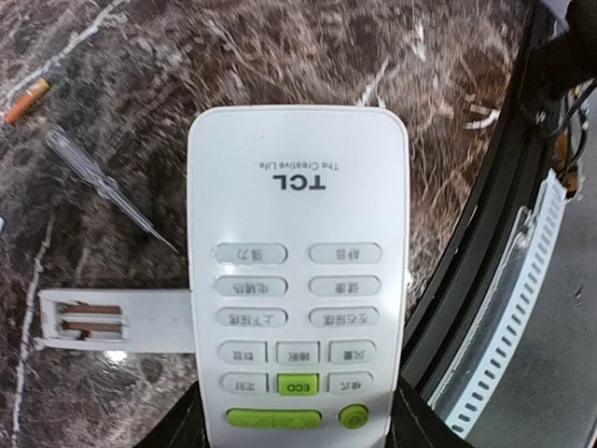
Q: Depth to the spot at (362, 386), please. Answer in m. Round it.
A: The spot at (362, 386) sits about 0.08 meters away.
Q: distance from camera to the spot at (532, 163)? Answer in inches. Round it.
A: About 10 inches from the camera.
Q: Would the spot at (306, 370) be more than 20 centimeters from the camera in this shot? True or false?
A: False.
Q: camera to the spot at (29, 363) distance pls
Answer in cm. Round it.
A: The spot at (29, 363) sits about 16 centimeters away.
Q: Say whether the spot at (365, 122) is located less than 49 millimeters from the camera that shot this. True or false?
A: False.
